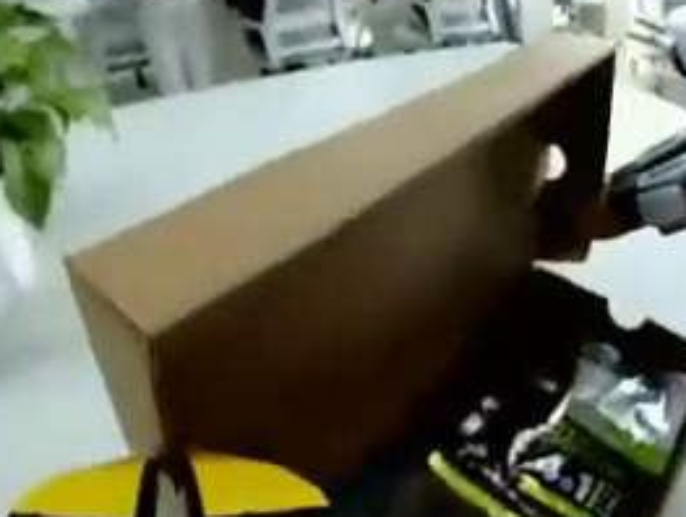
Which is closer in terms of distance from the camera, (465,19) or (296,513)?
(296,513)

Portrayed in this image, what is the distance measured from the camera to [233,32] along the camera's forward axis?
2766mm

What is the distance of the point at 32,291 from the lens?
1.615ft

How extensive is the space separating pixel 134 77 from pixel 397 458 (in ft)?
10.05

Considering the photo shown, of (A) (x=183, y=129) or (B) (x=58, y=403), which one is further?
(A) (x=183, y=129)

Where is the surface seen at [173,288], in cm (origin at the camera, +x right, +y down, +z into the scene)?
(-3.1, 0.6, 9.8)

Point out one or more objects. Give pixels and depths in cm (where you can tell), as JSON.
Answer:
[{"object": "green-and-black packet", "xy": [569, 453], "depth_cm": 26.9}, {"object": "shoe box", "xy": [637, 489]}, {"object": "brown cardboard lid", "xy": [335, 280]}]

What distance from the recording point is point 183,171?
2.352 ft

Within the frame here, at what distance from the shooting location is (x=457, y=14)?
9.935 feet

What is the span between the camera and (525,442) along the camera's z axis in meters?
0.28

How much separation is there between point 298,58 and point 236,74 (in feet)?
1.24

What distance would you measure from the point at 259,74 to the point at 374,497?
9.644 ft

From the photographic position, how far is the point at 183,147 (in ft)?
2.58

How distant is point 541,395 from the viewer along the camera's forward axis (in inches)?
11.91

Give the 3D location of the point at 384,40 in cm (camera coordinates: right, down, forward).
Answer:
(33.8, -142.4, 351.6)

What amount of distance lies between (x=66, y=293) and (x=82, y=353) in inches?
3.73

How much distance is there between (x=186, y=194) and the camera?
660mm

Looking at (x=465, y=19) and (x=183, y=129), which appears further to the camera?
(x=465, y=19)
